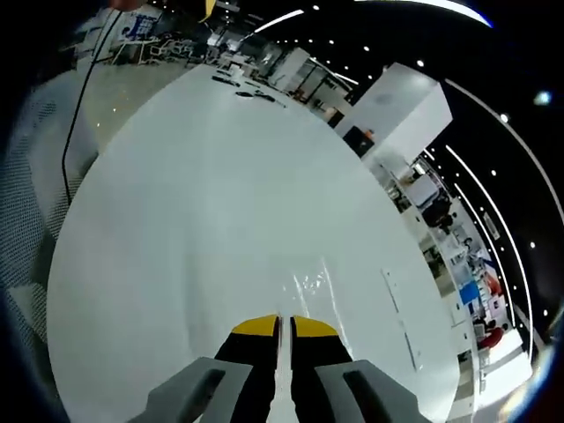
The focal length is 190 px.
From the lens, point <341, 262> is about 0.324 m away.
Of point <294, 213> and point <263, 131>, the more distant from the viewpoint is point <263, 131>.
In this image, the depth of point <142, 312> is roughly 0.118 m.
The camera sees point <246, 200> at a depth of 0.283 m.
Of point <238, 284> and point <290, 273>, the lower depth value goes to point <238, 284>.
